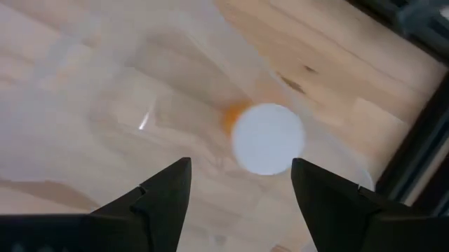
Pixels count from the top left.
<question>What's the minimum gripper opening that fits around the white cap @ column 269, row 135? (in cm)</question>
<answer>That'd be about 4.6 centimetres.</answer>
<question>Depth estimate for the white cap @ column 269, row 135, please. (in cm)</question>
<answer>13.9 centimetres from the camera.</answer>
